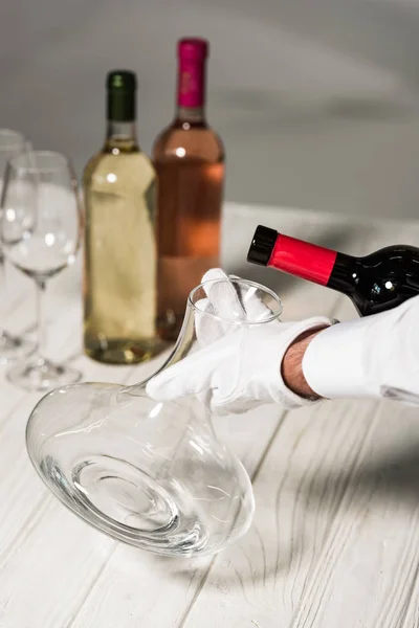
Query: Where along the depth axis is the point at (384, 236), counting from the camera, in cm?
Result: 176.5
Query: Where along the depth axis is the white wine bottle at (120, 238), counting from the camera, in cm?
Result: 143.2
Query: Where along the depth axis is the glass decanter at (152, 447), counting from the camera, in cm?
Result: 111.6
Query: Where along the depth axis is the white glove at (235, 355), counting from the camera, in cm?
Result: 104.9
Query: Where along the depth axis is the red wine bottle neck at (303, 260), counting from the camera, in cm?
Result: 112.0
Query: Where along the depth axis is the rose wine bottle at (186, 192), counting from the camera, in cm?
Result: 148.7
